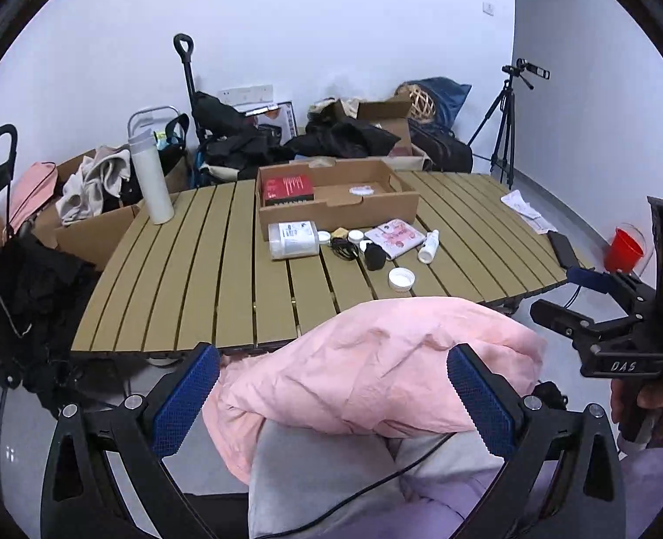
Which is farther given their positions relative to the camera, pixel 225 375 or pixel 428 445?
pixel 225 375

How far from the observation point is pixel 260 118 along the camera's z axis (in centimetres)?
97.4

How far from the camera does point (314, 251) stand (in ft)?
1.470

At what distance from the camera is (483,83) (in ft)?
3.427

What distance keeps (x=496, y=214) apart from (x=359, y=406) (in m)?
0.624

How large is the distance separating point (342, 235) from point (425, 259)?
0.510 ft

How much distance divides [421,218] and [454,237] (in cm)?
8.8

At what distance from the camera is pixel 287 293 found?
1.297 ft

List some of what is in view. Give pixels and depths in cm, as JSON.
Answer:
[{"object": "floppy pink packet", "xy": [395, 238], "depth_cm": 47.5}, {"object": "slatted table", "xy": [194, 268], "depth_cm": 43.2}, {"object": "wide plastic jar", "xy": [293, 240], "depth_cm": 42.7}, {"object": "soft pink cloth", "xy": [378, 361], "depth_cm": 22.6}, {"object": "loose white lid", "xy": [401, 279], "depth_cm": 40.2}, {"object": "small white bottle", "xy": [428, 247], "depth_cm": 44.2}]

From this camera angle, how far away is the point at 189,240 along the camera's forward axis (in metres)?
0.493

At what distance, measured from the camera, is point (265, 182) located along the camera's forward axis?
59.7 cm

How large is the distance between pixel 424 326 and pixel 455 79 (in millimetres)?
1411

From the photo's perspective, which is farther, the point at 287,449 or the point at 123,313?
the point at 123,313

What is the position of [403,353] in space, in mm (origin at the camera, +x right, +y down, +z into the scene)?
(61, 72, 217)

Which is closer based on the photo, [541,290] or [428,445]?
[428,445]

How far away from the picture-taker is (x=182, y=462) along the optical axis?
54.2cm

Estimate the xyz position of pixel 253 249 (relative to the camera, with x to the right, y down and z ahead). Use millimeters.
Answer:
(-142, -37, 477)

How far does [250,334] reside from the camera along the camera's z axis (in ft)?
1.111
